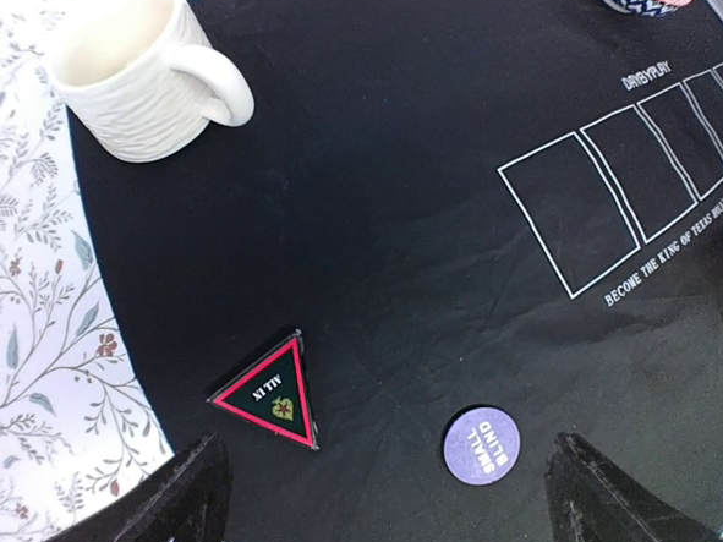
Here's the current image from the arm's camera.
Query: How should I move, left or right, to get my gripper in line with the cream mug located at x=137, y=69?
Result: Left, that's it.
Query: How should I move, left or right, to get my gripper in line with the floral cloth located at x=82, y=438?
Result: Left, that's it.
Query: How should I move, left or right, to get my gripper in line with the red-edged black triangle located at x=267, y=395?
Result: Left, that's it.
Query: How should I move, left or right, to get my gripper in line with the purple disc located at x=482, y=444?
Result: Right, that's it.
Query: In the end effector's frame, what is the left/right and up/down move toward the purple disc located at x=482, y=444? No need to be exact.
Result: The alignment correction needed for the purple disc located at x=482, y=444 in gripper coordinates is 5 centimetres to the right and 11 centimetres down.
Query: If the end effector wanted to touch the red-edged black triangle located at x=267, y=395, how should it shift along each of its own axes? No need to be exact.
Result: It's 7 centimetres to the left, 7 centimetres down and 9 centimetres forward in the gripper's frame.
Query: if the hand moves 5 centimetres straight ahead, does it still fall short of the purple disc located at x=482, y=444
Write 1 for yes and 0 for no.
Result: 1
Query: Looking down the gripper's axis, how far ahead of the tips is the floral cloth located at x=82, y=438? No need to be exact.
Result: Still 7 centimetres.
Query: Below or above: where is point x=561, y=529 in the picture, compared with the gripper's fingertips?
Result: Point x=561, y=529 appears below the gripper's fingertips in the picture.
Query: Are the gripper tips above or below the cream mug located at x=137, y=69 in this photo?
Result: In the photo, the gripper tips are below the cream mug located at x=137, y=69.
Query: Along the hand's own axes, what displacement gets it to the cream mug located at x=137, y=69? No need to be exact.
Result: Using the gripper's own axes, the move from the fingertips to the cream mug located at x=137, y=69 is 13 centimetres to the left, 10 centimetres up and 13 centimetres forward.
